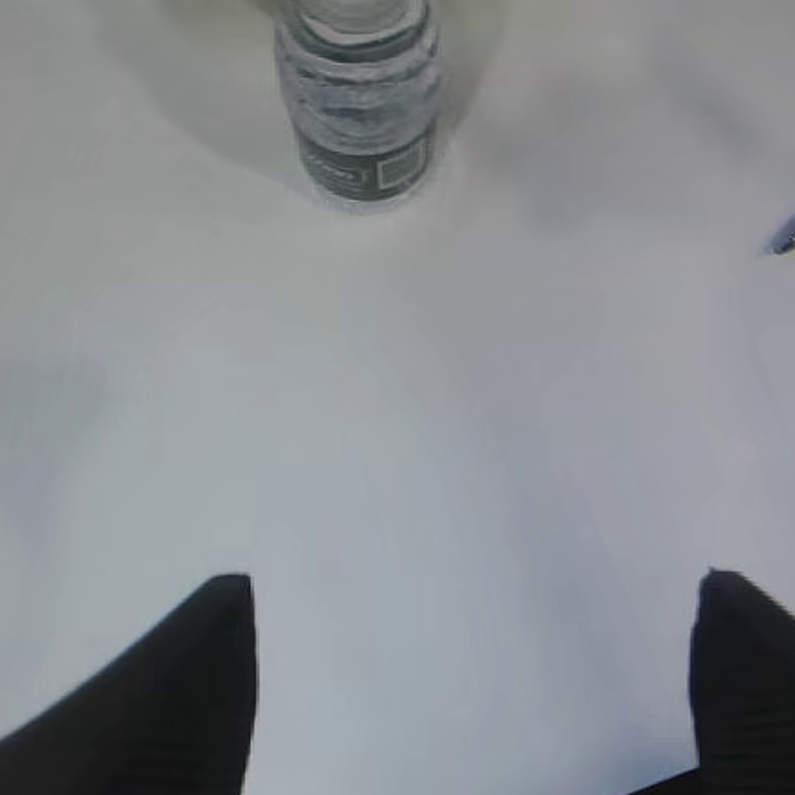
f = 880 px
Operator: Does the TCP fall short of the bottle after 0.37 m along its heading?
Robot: No
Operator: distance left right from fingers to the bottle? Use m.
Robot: 0.034 left
